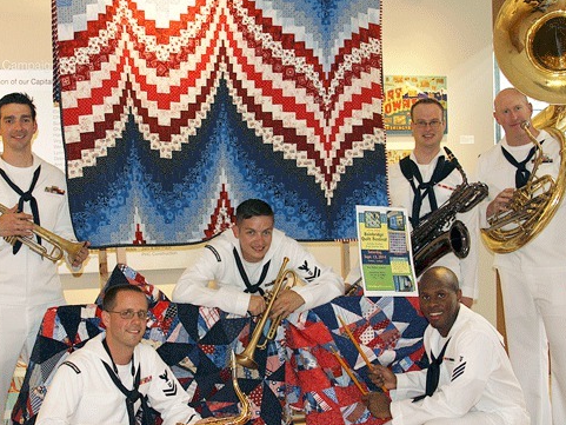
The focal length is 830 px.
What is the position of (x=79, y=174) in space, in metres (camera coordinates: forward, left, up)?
(4.54, 1.12, 0.21)

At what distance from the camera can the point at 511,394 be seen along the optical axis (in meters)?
4.13

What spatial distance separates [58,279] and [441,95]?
4484 mm

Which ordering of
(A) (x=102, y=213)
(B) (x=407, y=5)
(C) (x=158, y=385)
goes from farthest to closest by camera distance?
1. (B) (x=407, y=5)
2. (A) (x=102, y=213)
3. (C) (x=158, y=385)

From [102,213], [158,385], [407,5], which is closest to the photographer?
[158,385]

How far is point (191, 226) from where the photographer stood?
4834mm

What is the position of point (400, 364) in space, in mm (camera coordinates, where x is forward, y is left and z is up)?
(4454, -629, -812)

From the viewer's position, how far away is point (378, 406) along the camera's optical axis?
13.8 ft

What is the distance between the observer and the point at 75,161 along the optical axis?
4.54 metres

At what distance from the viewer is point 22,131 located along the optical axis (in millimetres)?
4306

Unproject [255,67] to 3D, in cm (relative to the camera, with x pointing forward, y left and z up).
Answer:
(502, 16, 87)

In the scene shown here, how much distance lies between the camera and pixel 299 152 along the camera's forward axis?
510 centimetres

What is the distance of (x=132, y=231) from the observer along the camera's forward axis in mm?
4680

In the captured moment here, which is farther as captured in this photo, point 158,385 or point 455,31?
point 455,31

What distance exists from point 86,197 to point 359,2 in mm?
2088

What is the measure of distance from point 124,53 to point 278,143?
3.49 ft

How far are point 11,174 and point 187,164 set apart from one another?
1004mm

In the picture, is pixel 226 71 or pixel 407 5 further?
pixel 407 5

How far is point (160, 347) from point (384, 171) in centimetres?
187

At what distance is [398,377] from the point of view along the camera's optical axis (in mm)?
4296

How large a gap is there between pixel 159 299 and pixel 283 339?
68 centimetres

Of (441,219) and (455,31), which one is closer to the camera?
(441,219)

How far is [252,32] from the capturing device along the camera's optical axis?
5.00 meters
